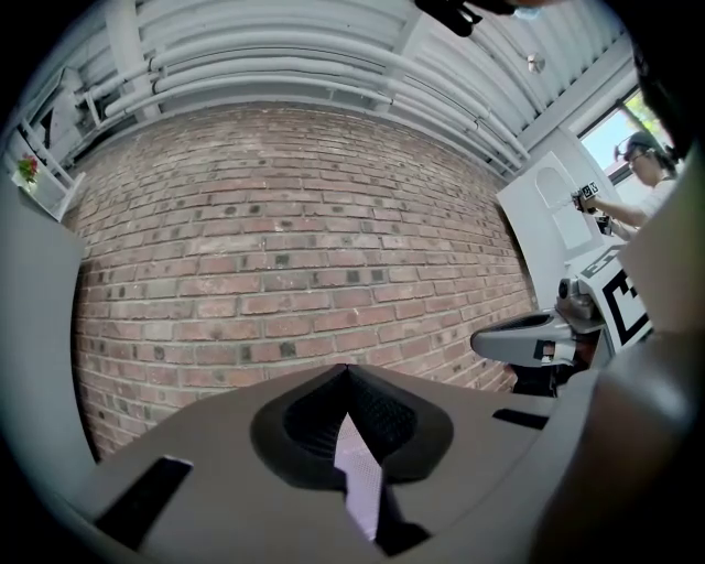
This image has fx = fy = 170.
Operator: How far from the camera would you say the point at 263,203 is, in cm? Round it. Number only.
Robot: 46
Operator: i need the depth for the point at 474,343
(Unit: cm) Round it. Number only.
Robot: 15
Operator: what is distance of the point at 381,228 to the camera
(Unit: cm) Round it. Number only.
Robot: 56
Operator: So which is further, the point at 320,273 or the point at 472,183?
Robot: point at 472,183
Operator: Is it the point at 505,269 or the point at 392,213 that's farther from the camera?
Robot: point at 505,269
